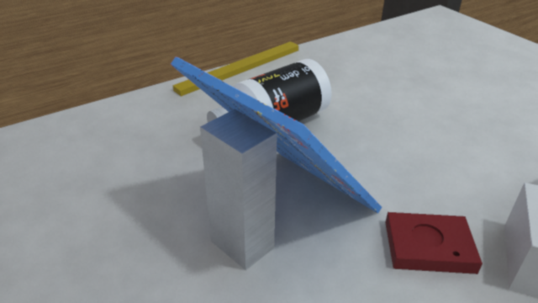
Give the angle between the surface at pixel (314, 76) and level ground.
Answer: ~36°
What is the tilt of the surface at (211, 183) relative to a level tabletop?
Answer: ~90°
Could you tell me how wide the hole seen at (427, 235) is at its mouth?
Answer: ~0.027 meters
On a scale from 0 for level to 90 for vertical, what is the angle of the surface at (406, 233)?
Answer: ~0°
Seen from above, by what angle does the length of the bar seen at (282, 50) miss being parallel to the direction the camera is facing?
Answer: ~49°
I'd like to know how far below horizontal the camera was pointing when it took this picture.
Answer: ~38°
